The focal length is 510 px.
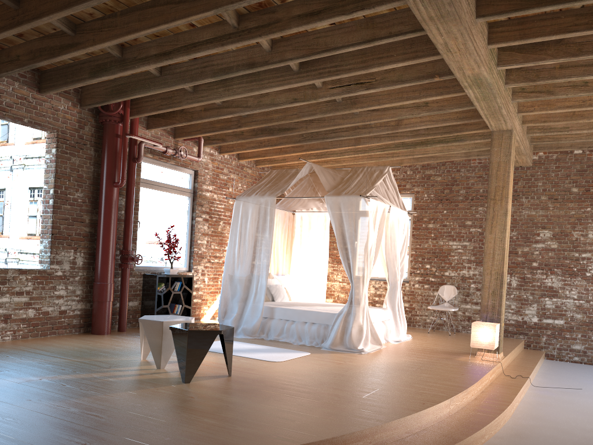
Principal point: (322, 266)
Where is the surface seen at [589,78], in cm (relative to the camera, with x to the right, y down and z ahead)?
(298, -210, 570)

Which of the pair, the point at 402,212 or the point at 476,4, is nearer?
the point at 476,4

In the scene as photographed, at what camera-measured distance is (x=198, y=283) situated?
9.21 m

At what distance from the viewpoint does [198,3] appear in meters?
4.46

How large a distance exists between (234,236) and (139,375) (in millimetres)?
3363

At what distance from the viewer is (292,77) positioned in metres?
6.06

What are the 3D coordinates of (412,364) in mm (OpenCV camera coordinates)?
(1111, 1188, 6232)

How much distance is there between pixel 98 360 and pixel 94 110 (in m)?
3.70

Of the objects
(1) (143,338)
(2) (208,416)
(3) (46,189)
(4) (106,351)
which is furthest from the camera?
(3) (46,189)

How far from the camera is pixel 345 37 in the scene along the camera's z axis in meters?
5.10

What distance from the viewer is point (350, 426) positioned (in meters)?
3.68

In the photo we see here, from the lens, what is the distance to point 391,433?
3860mm

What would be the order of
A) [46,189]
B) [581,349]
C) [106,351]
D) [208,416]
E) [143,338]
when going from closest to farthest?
1. [208,416]
2. [143,338]
3. [106,351]
4. [46,189]
5. [581,349]

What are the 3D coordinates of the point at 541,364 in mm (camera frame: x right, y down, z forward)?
(3599, 1596, 8370)

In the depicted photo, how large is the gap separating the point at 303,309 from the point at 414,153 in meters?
4.01

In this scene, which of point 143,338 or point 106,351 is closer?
point 143,338

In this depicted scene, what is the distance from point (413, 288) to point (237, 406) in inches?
264

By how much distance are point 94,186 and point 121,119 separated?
40.0 inches

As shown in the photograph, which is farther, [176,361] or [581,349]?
[581,349]

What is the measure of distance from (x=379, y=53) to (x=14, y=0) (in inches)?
139

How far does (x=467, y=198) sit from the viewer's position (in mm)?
9756

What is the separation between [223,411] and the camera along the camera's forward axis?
12.7 ft

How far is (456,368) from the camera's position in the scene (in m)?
6.09
